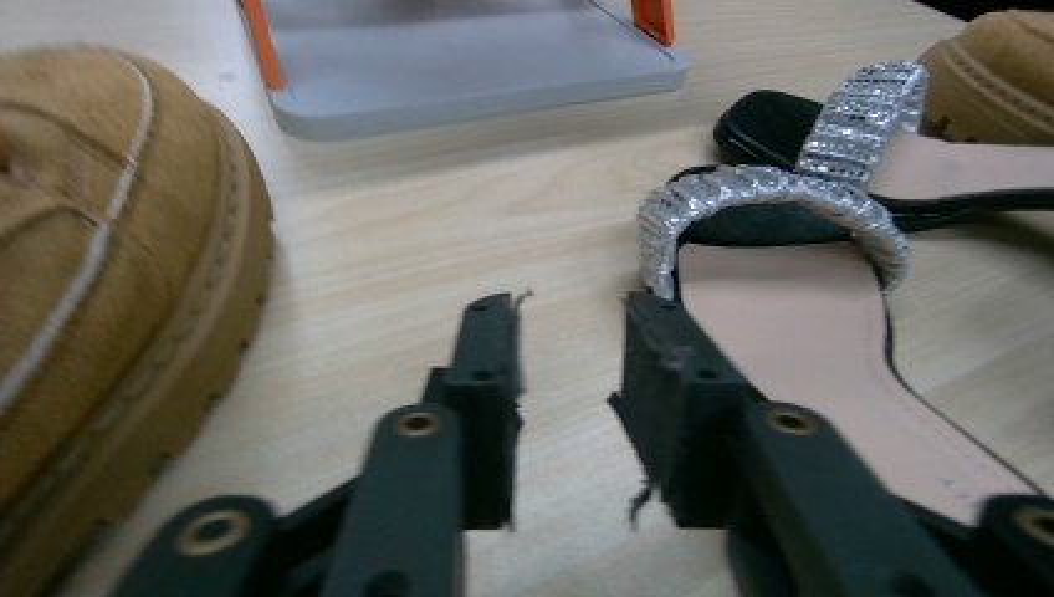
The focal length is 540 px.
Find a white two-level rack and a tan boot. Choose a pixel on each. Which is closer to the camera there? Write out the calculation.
White two-level rack: at (473, 75), depth ≈ 27.6 cm
Tan boot: at (113, 249), depth ≈ 11.2 cm
Compare the depths: 11.2 < 27.6
Answer: tan boot
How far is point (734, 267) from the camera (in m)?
0.20
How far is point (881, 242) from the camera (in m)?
0.20
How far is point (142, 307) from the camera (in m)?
0.12
